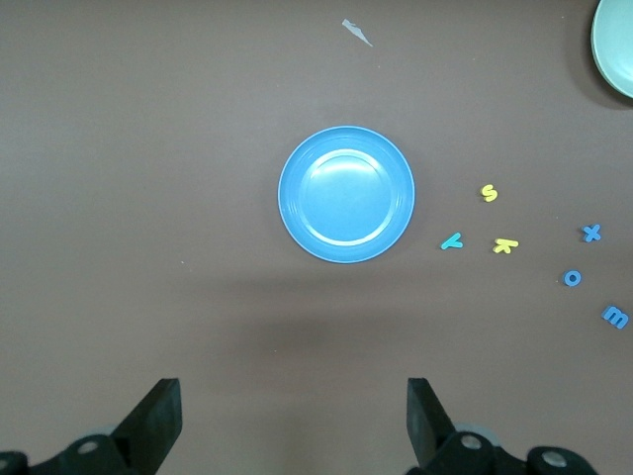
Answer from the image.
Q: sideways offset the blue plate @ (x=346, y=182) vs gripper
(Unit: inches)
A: Right by 2.0 inches
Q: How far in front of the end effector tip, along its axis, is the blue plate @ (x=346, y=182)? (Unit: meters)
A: 0.418 meters
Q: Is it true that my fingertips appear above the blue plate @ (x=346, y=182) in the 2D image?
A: No
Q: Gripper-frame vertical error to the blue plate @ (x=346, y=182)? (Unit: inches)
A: Up by 4.5 inches
